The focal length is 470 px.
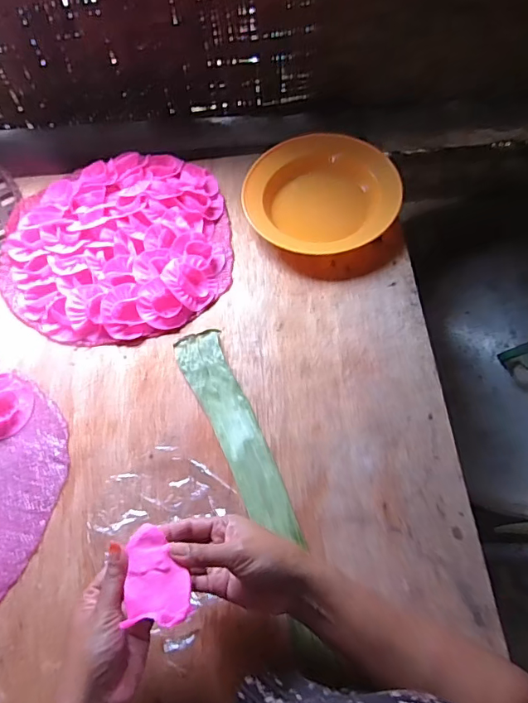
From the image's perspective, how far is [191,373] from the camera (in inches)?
23.38

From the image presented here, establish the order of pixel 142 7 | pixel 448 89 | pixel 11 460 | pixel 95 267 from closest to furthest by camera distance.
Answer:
pixel 11 460 → pixel 95 267 → pixel 142 7 → pixel 448 89

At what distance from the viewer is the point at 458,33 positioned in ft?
2.71

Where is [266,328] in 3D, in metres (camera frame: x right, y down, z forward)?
(0.003, -0.029, 0.629)

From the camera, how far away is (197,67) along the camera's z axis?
803 millimetres

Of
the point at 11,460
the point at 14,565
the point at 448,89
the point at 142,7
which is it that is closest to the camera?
the point at 14,565

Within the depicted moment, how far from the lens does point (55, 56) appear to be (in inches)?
31.02

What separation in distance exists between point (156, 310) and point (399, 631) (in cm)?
45.7

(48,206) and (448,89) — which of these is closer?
(48,206)

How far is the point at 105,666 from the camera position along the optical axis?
0.35 metres

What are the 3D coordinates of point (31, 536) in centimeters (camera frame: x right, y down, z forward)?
(-25.4, 20.2, 50.4)

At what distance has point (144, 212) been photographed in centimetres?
70.0

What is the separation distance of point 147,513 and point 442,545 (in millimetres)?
315

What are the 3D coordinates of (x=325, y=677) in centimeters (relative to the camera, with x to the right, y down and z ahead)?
(5.7, 30.2, 42.1)

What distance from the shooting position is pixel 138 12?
28.99 inches

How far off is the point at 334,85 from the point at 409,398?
0.59 m

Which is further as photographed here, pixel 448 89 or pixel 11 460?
pixel 448 89

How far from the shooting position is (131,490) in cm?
52.7

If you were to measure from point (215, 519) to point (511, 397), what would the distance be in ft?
1.58

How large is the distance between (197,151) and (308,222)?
0.35 m

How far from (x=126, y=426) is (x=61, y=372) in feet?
0.39

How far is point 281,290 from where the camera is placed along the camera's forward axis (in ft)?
2.15
